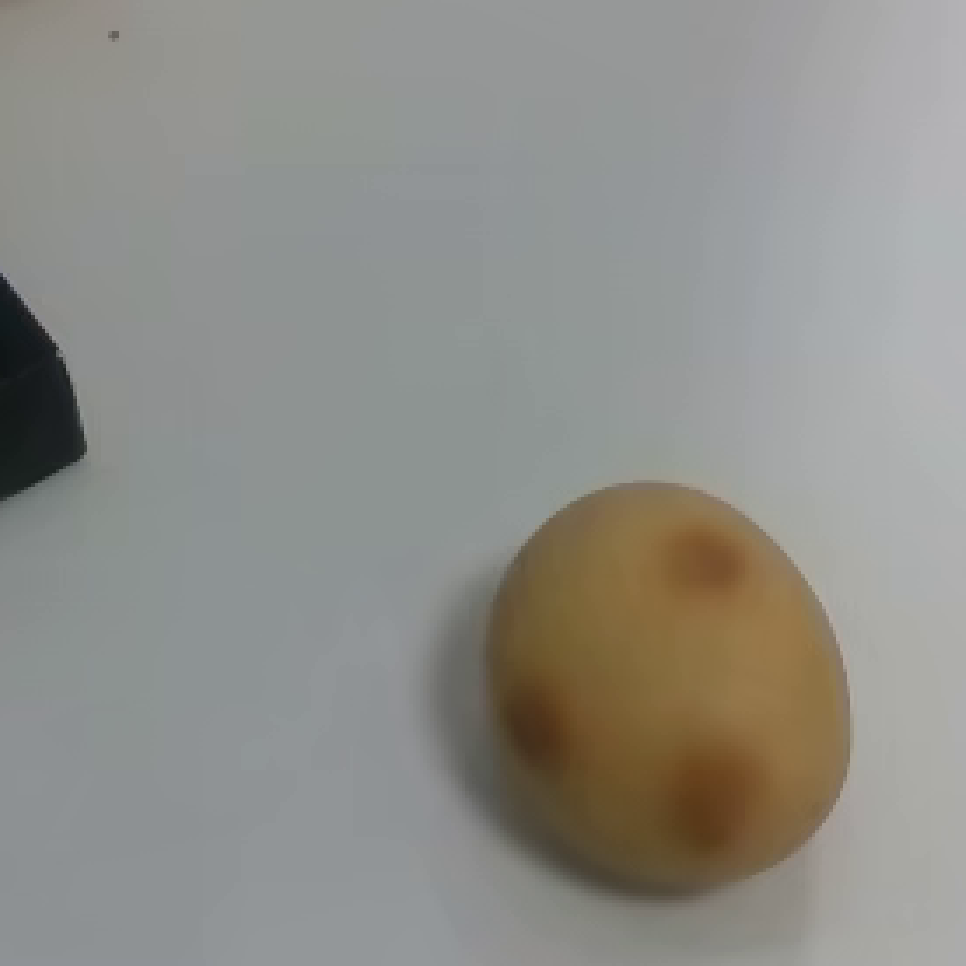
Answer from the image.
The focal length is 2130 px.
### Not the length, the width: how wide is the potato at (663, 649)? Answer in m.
The potato at (663, 649): about 0.062 m.

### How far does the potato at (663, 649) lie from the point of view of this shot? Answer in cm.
That's 36.6 cm.

